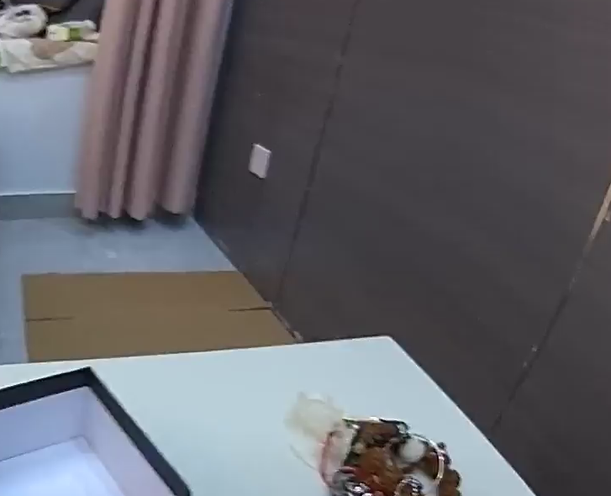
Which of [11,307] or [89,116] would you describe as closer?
[11,307]

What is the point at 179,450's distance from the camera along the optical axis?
326 mm

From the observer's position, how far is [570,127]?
2.411ft

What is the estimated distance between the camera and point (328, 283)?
1.25 meters

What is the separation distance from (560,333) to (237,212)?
1.14m

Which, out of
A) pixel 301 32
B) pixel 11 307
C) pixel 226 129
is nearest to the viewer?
pixel 11 307

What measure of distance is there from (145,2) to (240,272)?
0.92 meters

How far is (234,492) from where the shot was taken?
0.30 meters

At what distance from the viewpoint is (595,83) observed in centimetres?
69.2

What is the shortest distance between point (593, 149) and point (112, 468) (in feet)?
2.51

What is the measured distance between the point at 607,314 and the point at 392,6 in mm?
777

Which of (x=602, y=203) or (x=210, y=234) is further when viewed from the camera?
(x=210, y=234)

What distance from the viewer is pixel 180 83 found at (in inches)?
65.19

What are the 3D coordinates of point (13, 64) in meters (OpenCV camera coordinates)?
(-0.884, -0.656, 1.418)

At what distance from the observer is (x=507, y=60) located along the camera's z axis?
83.3cm

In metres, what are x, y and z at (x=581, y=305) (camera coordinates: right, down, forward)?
(0.421, 0.059, 0.707)

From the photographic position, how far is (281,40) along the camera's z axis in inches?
57.23

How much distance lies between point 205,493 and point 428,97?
2.941 feet

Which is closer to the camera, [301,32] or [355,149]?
[355,149]

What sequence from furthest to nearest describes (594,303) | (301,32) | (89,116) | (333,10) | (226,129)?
(226,129) > (89,116) > (301,32) > (333,10) > (594,303)

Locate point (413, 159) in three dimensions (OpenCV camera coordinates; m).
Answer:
(0.220, -0.185, 1.026)

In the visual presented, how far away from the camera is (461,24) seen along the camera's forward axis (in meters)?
0.92

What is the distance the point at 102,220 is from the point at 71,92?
49.3cm
